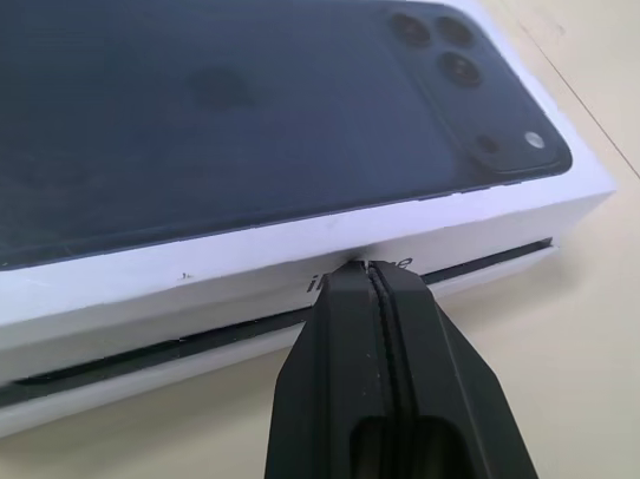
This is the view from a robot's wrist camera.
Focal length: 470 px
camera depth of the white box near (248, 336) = 4 inches
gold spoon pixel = Not in view
